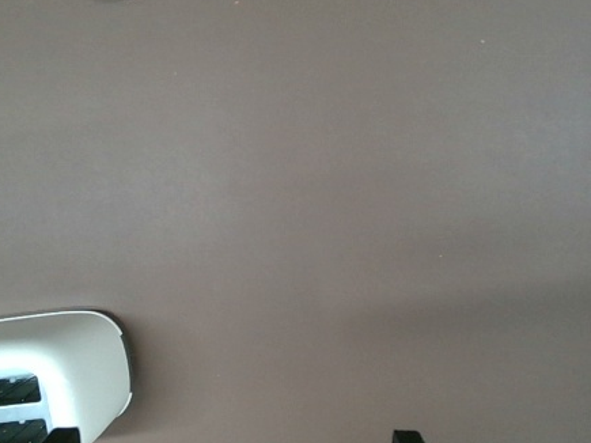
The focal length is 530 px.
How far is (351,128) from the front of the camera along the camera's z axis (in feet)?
1.994

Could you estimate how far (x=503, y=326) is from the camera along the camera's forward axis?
2.008 ft

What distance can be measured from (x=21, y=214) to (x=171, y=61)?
251 mm

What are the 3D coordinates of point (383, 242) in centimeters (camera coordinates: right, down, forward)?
(10.1, 2.5, 61.0)

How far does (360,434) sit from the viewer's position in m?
0.612

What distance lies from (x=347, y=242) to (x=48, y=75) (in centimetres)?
39.4

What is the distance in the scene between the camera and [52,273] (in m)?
0.607

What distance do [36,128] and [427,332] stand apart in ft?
1.682

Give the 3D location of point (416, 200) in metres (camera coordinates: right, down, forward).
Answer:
(0.137, -0.023, 0.610)

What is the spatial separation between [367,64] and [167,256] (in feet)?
1.031

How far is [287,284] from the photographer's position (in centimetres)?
60.9

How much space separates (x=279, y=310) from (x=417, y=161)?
232mm

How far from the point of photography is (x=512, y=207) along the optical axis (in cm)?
61.1

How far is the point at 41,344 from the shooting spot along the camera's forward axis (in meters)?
0.475

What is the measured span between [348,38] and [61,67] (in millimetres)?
328

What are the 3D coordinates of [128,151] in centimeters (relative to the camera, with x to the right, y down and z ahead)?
(-19.3, -8.0, 60.6)

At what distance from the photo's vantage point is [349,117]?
23.93 inches

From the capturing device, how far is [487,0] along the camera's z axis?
23.91 inches
